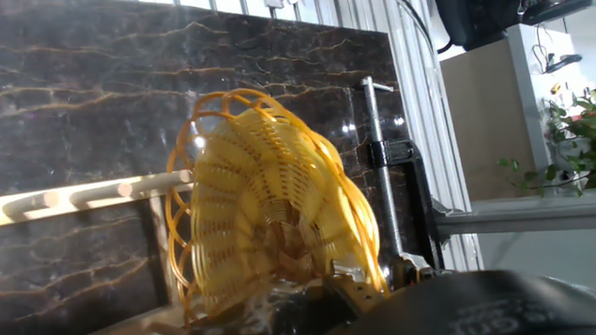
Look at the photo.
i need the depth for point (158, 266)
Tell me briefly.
The distance between the lens and point (158, 266) is 38.0 cm.
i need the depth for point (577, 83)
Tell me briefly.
The distance between the lens and point (577, 83) is 214.1 cm.
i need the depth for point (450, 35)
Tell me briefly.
The distance between the lens and point (450, 35) is 227.1 cm.
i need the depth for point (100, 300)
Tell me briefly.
The distance between the lens and point (100, 300) is 34.4 cm.
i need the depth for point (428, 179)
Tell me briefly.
The distance between the lens and point (428, 179) is 74.1 cm.
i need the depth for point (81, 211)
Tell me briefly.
The distance between the lens and point (81, 211) is 34.4 cm.
